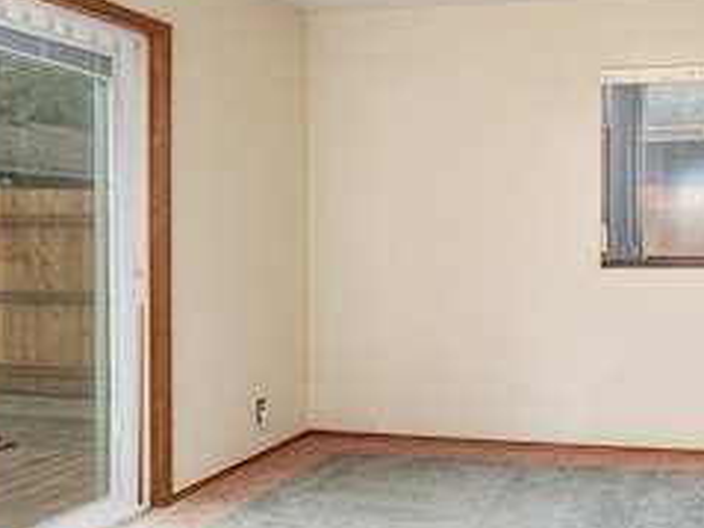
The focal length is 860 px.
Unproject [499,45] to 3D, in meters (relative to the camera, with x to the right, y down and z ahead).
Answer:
(0.83, -1.22, 4.69)

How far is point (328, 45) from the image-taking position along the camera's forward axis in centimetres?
510

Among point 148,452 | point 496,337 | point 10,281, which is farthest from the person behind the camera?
point 496,337

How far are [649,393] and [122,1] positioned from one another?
313 cm

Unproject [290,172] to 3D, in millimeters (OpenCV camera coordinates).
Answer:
(-305, -517, 4984)

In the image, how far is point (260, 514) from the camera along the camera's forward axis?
3804mm

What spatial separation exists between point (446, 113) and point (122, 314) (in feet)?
6.67

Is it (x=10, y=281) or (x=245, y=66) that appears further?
(x=245, y=66)

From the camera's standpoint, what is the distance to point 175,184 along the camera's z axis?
404cm

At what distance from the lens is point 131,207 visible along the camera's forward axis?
3889 mm

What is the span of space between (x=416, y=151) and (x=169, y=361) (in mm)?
1801

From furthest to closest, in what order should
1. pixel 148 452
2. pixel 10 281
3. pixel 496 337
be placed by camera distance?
pixel 496 337 → pixel 148 452 → pixel 10 281

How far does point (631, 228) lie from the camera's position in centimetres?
448

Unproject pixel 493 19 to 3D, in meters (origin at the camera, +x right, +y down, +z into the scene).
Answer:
(0.80, -1.37, 4.70)

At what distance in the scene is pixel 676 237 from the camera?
4382 mm

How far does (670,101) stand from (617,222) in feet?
2.35

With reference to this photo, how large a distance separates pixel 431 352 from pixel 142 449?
1.66m

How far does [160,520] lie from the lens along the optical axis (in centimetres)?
383

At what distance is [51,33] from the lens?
3.47 m

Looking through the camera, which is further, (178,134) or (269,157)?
(269,157)

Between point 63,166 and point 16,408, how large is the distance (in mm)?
914

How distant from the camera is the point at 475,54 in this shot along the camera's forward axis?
15.6 feet

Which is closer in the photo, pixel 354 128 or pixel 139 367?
pixel 139 367
